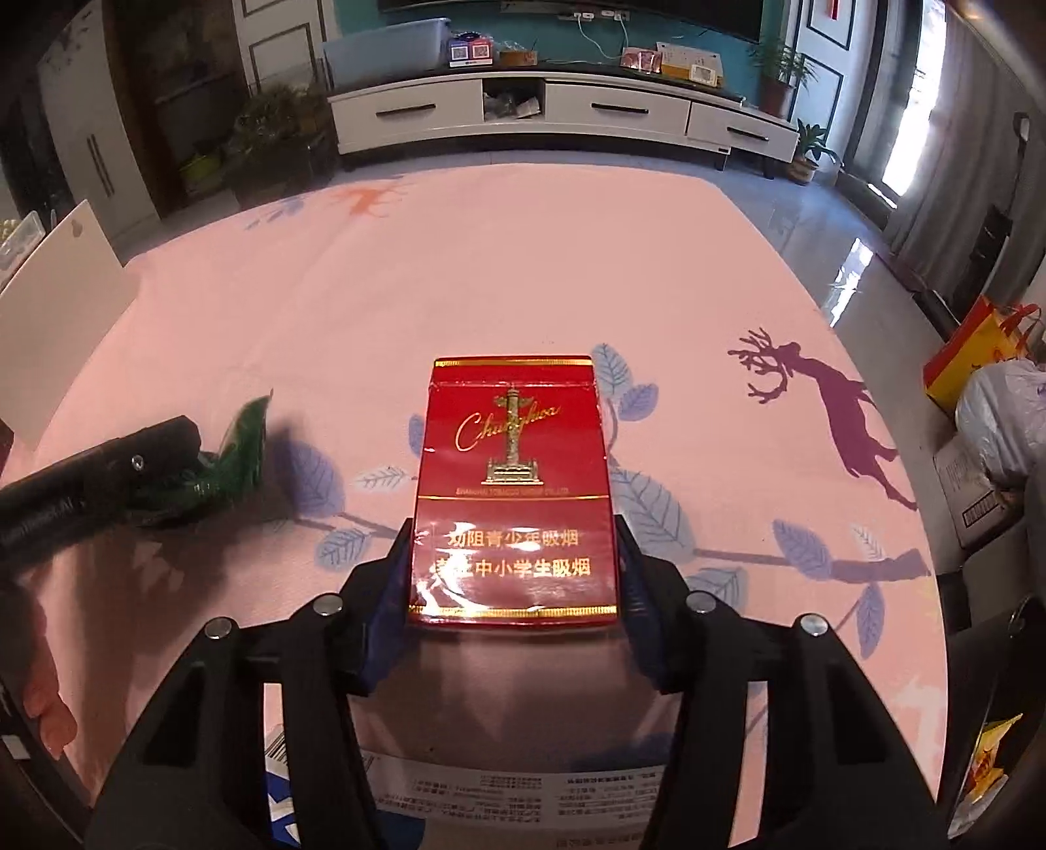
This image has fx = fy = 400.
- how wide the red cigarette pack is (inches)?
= 2.1
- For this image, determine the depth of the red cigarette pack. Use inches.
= 4.2
